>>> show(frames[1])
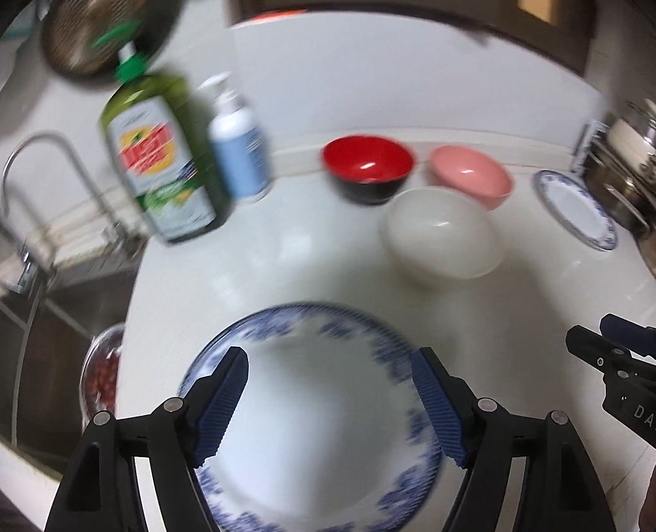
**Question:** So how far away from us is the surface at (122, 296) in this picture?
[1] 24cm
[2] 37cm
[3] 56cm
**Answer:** [2] 37cm

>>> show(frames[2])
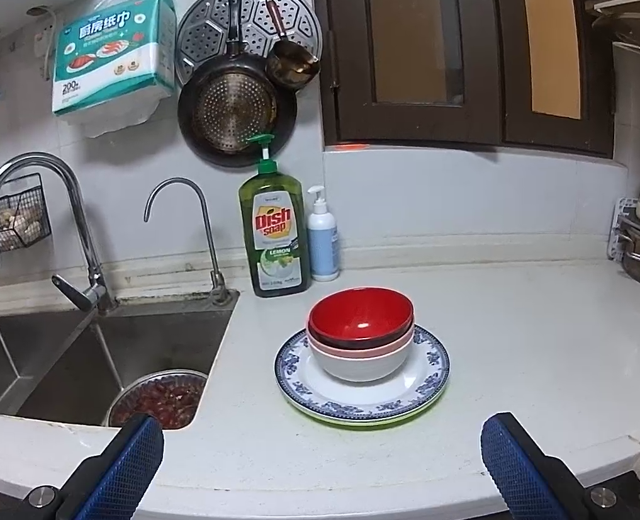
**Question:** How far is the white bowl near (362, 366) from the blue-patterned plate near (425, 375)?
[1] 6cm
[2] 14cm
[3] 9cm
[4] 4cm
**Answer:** [3] 9cm

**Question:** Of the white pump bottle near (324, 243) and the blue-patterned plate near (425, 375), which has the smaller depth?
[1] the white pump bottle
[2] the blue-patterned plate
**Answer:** [2] the blue-patterned plate

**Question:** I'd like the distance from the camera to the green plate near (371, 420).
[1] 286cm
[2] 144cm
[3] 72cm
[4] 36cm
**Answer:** [4] 36cm

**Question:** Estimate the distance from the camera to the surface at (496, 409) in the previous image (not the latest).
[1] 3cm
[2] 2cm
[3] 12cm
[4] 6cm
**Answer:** [4] 6cm

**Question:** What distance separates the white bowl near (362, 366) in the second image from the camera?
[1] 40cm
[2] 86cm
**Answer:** [1] 40cm

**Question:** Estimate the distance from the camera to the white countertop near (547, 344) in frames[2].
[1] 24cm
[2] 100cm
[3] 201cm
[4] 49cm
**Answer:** [4] 49cm

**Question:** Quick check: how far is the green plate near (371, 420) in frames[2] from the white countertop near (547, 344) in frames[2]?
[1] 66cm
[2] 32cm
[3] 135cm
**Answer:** [2] 32cm

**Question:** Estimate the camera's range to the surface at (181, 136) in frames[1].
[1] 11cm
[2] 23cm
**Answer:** [2] 23cm

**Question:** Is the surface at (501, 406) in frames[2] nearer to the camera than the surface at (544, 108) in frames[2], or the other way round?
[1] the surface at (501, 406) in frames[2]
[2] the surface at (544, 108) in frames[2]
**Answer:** [1] the surface at (501, 406) in frames[2]

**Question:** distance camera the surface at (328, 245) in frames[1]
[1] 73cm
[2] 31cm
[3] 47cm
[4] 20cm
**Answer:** [2] 31cm

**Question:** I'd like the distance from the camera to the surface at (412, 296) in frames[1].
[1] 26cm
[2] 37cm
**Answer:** [1] 26cm

